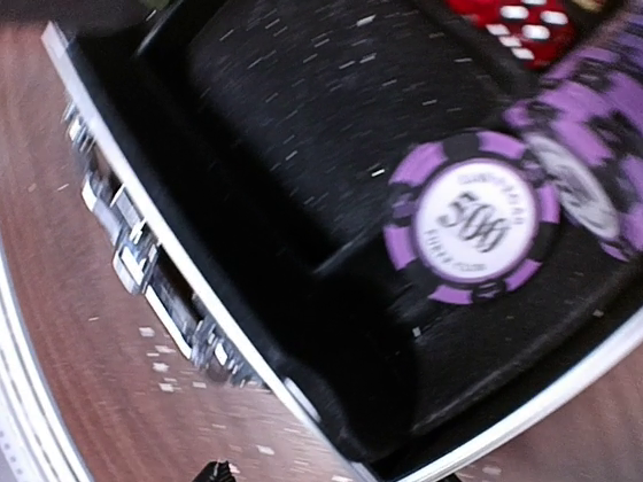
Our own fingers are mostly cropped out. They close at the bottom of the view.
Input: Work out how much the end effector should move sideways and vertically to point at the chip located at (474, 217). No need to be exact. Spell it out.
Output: right three centimetres, up seven centimetres
